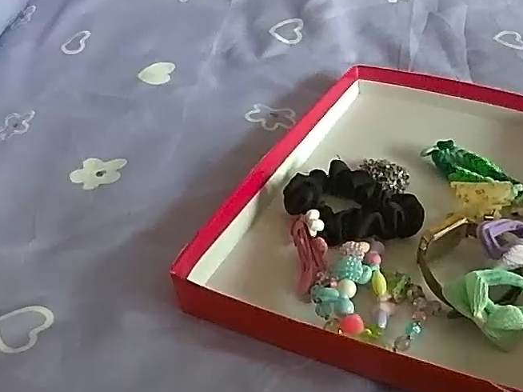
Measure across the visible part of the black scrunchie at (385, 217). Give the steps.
True size ≈ 7.8 cm
Opposite edges: (290, 180), (407, 238)
Size in the image = sqrt((407 - 290)^2 + (238 - 180)^2) = 131 px
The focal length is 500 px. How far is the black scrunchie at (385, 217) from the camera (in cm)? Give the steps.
Distance = focal length * true size / size in the image = 500 * 7.8 / 131 = 29.8 cm
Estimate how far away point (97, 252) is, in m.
0.29
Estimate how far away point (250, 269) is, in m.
0.28
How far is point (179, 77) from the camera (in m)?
0.44
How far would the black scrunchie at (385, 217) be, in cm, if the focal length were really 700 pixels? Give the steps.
Distance = focal length * true size / size in the image = 700 * 7.8 / 131 = 41.7 cm
